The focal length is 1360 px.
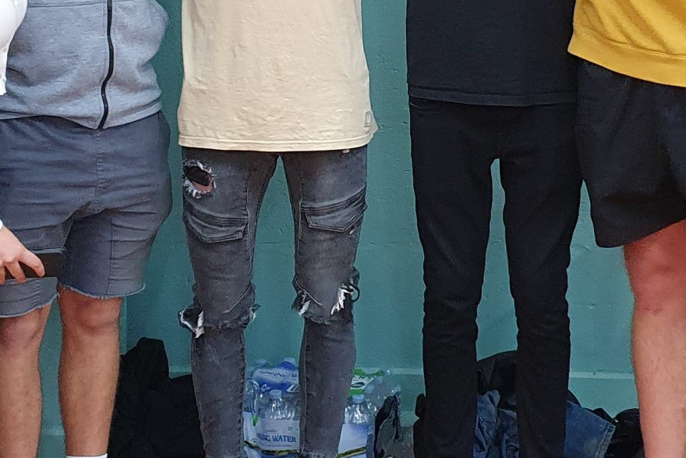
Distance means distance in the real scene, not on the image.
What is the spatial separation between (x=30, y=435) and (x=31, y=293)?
304 millimetres

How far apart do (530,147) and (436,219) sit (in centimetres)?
22

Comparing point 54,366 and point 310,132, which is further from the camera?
point 54,366

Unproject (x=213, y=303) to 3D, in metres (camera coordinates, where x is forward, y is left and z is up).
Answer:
(2.50, 0.24, -0.14)

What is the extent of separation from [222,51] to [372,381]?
40.2 inches

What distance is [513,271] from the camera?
2471 millimetres

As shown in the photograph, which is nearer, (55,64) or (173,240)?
(55,64)

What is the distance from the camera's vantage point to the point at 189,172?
2439 millimetres

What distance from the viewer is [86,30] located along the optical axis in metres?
2.30

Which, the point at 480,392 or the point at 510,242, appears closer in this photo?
the point at 510,242

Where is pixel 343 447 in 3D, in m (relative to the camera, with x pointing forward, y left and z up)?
(2.87, 0.00, -0.46)

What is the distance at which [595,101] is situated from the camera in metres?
2.25

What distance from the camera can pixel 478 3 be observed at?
2.29m

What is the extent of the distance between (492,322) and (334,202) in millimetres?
852

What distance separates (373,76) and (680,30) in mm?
1021

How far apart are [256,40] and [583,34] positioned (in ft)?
1.82

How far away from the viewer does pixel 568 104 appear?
2329 millimetres

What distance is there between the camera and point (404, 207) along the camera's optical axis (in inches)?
122

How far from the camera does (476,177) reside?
242 centimetres

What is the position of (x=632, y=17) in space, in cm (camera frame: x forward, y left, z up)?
(217, -47, 34)

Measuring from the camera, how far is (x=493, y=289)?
3152 mm
